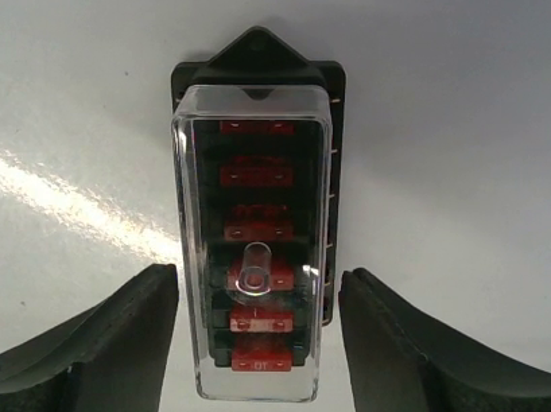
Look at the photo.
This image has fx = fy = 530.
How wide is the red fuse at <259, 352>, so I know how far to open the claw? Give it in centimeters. 1.1 centimeters.
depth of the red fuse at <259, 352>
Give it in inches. 6.4 inches.
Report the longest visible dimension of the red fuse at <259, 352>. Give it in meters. 0.018 meters.
